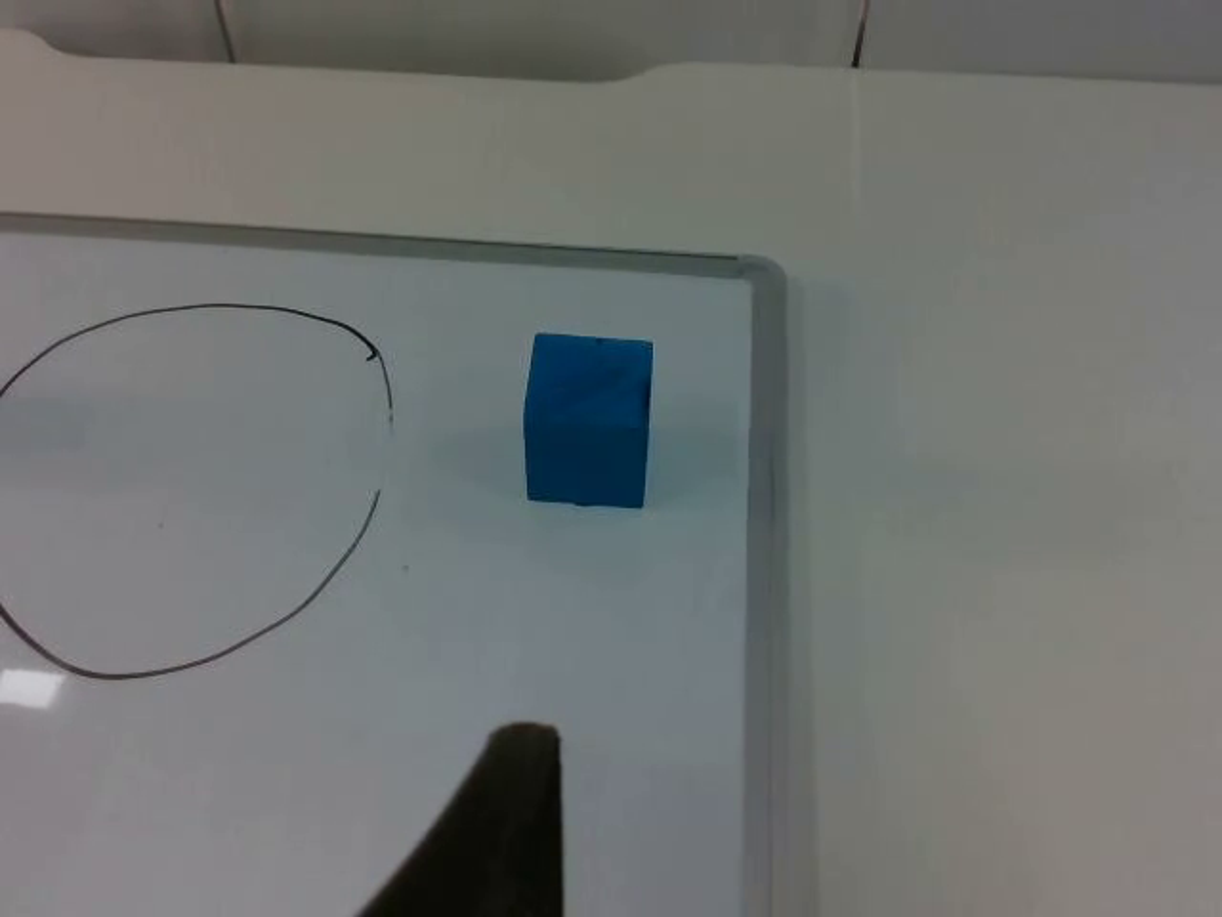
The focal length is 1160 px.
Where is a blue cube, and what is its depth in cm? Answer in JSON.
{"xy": [587, 386], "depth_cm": 45.4}
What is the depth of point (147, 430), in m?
0.505
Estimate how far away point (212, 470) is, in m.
0.490
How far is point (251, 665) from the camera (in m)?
0.427
